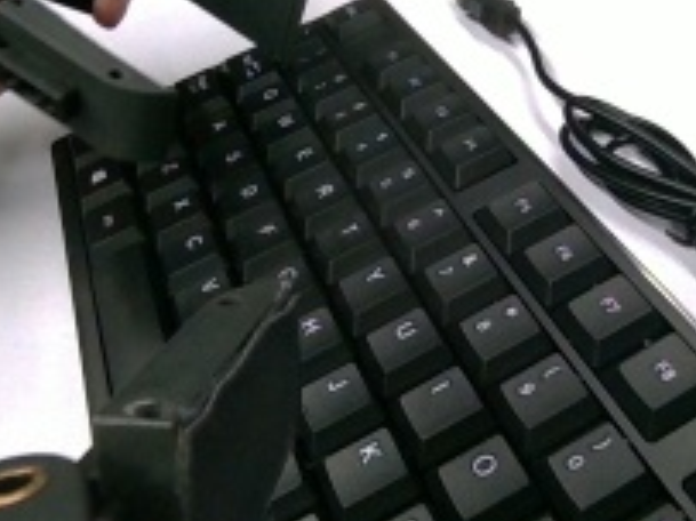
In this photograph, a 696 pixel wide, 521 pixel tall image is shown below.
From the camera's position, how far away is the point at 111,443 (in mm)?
67

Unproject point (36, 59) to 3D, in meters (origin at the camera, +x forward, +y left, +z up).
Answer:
(0.181, 0.069, 0.045)

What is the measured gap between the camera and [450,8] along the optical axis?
0.29 meters

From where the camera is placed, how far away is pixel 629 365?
0.458 feet

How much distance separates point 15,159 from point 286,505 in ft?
0.69

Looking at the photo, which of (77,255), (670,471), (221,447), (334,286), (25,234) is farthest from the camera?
(25,234)

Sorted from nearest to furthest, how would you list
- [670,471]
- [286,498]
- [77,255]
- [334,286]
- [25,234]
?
[670,471] < [286,498] < [334,286] < [77,255] < [25,234]

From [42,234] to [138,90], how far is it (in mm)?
110

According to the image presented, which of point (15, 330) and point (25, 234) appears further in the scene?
point (25, 234)

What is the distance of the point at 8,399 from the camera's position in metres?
0.22

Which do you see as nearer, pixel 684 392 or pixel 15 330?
pixel 684 392

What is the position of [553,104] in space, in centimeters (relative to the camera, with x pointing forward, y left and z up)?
(23.4, -6.6, 5.0)

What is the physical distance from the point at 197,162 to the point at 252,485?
173mm

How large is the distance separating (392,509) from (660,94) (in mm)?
155

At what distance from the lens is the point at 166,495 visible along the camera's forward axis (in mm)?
67

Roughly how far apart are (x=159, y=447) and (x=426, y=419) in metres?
0.09

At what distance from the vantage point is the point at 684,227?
17.8 centimetres

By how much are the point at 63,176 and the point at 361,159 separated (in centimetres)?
10.7

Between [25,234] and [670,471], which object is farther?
[25,234]

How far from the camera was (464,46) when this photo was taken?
0.27 meters

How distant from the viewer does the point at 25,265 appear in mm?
256

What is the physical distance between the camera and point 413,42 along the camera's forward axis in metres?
0.25

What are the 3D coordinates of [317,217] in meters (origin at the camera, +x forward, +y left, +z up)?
(0.200, 0.007, 0.011)
